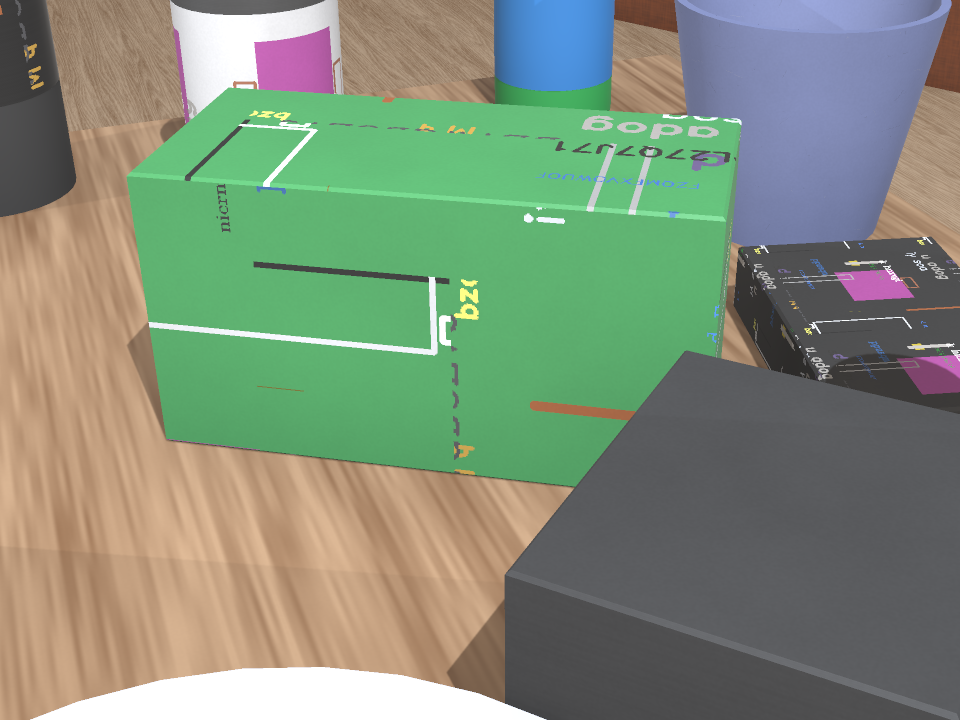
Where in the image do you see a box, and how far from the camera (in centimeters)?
[857, 315], 37.3 centimeters

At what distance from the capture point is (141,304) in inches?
16.92

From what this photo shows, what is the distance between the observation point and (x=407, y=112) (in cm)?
35.7

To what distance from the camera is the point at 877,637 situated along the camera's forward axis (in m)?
0.216

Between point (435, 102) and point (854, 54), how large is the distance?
135mm

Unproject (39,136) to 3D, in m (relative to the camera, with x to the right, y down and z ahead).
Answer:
(-0.158, -0.080, 0.488)

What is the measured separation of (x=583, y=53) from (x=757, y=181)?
0.136 m

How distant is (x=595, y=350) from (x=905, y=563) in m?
0.105

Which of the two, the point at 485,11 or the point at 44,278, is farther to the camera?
the point at 485,11

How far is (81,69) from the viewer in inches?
125.19

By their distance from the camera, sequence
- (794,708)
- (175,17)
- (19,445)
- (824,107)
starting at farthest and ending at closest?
(175,17)
(824,107)
(19,445)
(794,708)

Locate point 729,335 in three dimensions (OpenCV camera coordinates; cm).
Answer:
(7.5, -0.7, 40.7)

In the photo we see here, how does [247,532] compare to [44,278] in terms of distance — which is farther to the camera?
[44,278]

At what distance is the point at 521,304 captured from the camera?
31.7cm

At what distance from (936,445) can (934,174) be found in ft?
8.038

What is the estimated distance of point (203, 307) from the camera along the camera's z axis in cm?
33.7

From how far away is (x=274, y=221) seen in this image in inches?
12.62

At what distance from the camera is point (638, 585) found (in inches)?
8.97
